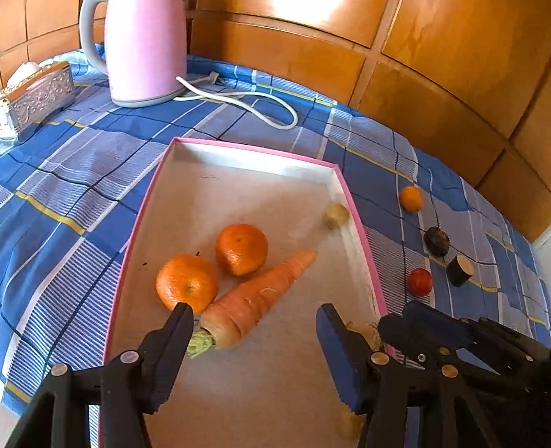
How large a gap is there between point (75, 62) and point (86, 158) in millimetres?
557

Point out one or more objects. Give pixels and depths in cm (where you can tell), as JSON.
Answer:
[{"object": "carrot", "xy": [256, 298], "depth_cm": 15.6}, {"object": "pink-rimmed tray", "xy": [351, 205], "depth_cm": 24.9}, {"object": "pink kettle", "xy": [143, 37], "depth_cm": 26.7}, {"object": "silver box", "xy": [32, 98]}]

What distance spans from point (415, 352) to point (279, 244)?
0.482ft

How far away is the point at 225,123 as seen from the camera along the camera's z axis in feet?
1.15

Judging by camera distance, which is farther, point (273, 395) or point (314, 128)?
point (314, 128)

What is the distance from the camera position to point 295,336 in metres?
0.17

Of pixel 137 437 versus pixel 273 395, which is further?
pixel 273 395

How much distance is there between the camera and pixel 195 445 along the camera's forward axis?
0.11 meters

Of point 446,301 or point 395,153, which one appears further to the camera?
point 395,153

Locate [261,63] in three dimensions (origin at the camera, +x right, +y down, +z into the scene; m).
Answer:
(-0.023, -0.338, 0.456)

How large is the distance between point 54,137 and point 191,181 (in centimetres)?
27.6

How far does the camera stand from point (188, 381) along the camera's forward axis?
13.3 cm

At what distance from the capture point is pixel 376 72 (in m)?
0.41

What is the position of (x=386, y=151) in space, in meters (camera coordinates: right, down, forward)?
(0.201, -0.132, 0.410)

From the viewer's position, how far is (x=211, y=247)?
0.20m

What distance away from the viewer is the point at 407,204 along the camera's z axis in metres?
0.33

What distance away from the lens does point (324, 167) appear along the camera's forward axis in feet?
0.93

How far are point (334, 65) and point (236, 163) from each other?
1.117 feet
